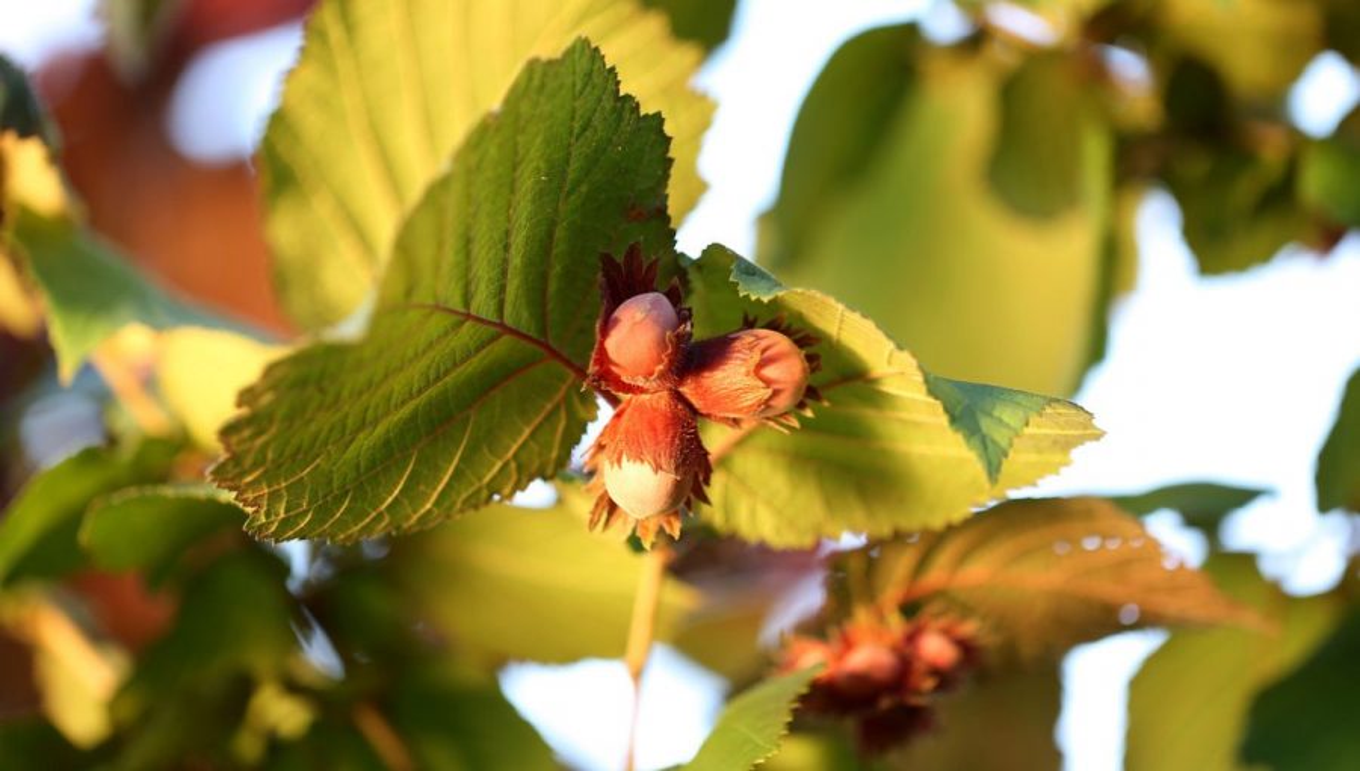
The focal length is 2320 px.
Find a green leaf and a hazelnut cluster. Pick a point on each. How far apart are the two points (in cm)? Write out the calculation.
Green leaf: at (463, 324), depth ≈ 44.1 cm
Hazelnut cluster: at (676, 393), depth ≈ 43.5 cm
Difference in the image plane ≈ 4.3 cm
Depth difference = 44.1 - 43.5 = 0.6 cm
Straight-line distance = √(difference in the image plane² + depth difference²) = √(4.3² + 0.6²) = 4.3 cm
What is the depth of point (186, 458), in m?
0.648
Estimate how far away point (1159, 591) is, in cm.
54.5
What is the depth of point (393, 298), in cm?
43.4
